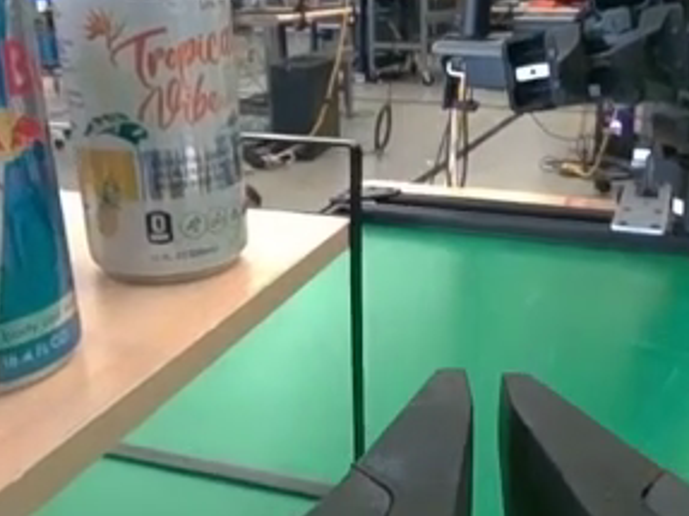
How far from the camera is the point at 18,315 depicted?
20.7 centimetres

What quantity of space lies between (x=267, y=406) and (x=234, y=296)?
0.725ft

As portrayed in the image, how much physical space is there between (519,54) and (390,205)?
0.269m

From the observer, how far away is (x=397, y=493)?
0.225 feet

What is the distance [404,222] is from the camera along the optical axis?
819mm

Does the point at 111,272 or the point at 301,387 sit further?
the point at 301,387

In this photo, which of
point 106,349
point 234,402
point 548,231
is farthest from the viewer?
point 548,231

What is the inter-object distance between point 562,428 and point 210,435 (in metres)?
0.390

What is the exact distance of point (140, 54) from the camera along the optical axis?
0.251 m

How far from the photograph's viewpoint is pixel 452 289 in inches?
24.99

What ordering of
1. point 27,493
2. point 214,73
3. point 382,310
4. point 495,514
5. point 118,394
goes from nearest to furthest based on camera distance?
point 27,493 < point 118,394 < point 214,73 < point 495,514 < point 382,310

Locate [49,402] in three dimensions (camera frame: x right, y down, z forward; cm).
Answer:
(-7.5, 3.7, 20.7)

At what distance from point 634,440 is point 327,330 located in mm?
237

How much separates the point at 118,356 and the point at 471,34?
1.031 metres

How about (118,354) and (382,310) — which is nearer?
(118,354)

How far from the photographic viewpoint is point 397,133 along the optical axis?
15.108 ft

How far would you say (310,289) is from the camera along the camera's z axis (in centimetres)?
64.4

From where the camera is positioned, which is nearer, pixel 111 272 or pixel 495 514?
pixel 111 272

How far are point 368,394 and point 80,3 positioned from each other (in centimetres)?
30.4

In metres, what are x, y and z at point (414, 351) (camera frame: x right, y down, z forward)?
(0.049, 0.065, 0.535)

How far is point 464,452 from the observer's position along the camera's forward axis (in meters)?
0.078

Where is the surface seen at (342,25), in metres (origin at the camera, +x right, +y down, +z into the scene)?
(-0.005, -1.461, 4.921)

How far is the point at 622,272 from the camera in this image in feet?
2.139
